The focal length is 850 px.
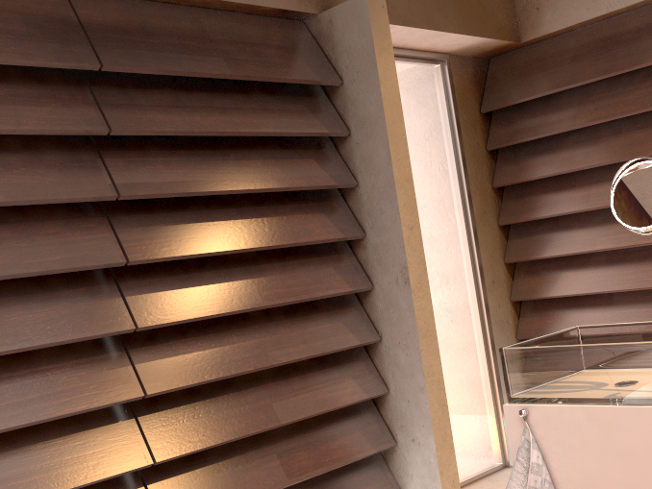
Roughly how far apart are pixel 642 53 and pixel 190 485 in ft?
8.47

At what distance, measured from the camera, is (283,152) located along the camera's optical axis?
2.98 meters

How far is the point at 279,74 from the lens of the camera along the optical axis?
2915 millimetres

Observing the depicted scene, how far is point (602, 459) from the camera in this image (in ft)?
5.73

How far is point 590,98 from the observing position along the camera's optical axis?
3.87 metres

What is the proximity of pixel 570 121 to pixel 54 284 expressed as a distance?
2516mm

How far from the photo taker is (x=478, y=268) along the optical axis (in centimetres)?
408

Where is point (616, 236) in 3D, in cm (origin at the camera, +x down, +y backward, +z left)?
(-3, -380, -130)

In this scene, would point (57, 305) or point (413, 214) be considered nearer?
point (57, 305)

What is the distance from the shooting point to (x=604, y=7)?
12.5 feet

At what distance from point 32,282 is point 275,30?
132 cm

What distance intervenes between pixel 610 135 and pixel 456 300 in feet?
3.34

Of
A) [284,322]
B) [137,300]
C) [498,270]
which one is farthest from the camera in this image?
[498,270]

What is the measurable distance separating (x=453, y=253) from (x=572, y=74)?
0.99 metres

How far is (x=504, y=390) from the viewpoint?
409 centimetres

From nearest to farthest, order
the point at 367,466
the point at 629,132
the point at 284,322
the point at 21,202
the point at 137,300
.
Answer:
the point at 21,202 < the point at 137,300 < the point at 284,322 < the point at 367,466 < the point at 629,132

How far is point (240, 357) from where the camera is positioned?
268cm

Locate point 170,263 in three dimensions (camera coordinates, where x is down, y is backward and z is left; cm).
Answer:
(6, -263, 48)

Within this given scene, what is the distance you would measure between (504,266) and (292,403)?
5.83 ft

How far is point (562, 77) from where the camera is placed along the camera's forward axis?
3.92 m

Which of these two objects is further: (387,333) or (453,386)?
(453,386)

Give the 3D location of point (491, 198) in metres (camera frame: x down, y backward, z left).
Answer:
(-0.23, -4.22, -0.82)
